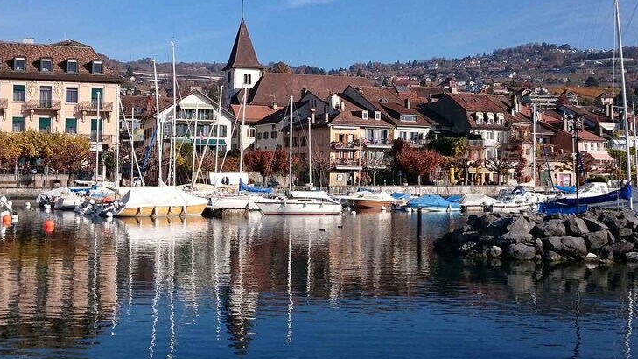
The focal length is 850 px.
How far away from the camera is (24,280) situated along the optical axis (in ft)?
87.6

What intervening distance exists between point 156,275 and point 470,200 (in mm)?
54183

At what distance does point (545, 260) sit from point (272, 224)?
23913 millimetres

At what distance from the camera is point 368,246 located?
4127cm

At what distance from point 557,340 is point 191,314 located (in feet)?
29.4

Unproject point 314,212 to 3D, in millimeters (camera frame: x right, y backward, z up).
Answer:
(-344, -64458, -2491)

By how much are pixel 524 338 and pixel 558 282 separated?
977 centimetres

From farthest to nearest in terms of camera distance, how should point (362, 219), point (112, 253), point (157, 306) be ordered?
point (362, 219) → point (112, 253) → point (157, 306)

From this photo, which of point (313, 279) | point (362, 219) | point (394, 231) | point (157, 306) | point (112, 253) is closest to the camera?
point (157, 306)

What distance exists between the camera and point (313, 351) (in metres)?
18.0

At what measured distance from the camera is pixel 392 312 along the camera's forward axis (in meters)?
22.7

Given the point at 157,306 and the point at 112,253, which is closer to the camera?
the point at 157,306

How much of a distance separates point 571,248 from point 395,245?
9.66m

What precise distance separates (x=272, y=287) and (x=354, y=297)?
3.04 meters

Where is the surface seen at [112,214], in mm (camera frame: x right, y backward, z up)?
(-14081, -57194, -2366)

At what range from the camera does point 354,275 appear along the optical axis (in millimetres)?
29990

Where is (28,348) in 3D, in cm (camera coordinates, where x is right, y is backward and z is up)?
(-611, -1762, -355)

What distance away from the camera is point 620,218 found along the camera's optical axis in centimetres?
3677

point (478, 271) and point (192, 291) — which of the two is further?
point (478, 271)

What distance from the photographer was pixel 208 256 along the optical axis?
34.8 metres

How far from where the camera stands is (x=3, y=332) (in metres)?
19.0

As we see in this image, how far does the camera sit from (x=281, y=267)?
31992 millimetres

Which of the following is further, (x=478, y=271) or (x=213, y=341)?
(x=478, y=271)
